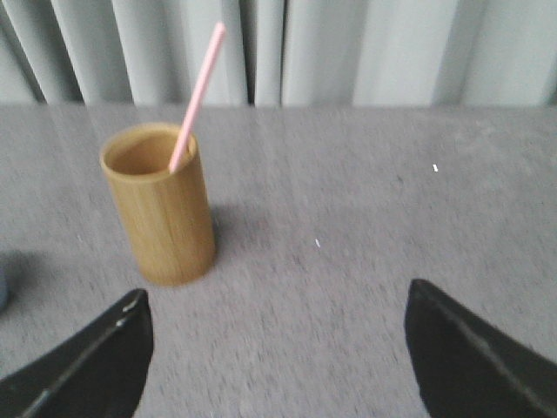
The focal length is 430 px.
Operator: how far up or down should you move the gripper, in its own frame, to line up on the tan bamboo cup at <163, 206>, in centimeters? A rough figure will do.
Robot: down by 6
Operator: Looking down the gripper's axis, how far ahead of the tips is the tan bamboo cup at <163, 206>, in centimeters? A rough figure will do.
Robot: 22
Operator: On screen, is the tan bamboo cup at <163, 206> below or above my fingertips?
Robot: above
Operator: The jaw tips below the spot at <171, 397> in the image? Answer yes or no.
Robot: no
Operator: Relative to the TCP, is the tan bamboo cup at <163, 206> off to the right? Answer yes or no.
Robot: no
